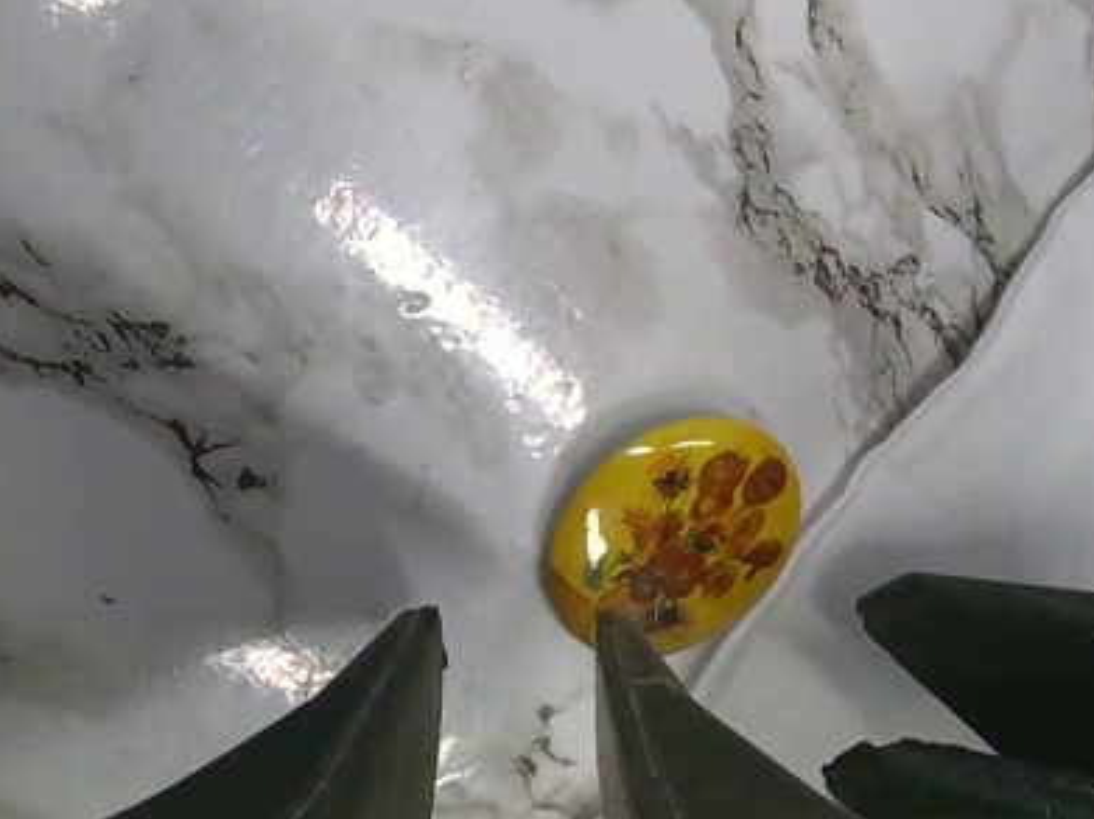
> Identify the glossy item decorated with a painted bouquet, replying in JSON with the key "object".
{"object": "oval cabochon or brooch"}
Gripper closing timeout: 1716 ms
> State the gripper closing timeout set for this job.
1716 ms
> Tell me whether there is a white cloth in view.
Yes, there is a white cloth on the right side.
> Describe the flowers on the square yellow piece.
The yellow piece is oval rather than square, and its flowers are orange and brown.
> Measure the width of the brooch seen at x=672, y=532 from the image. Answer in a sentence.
In reality, the brooch seen at x=672, y=532 is 0.04 m wide.
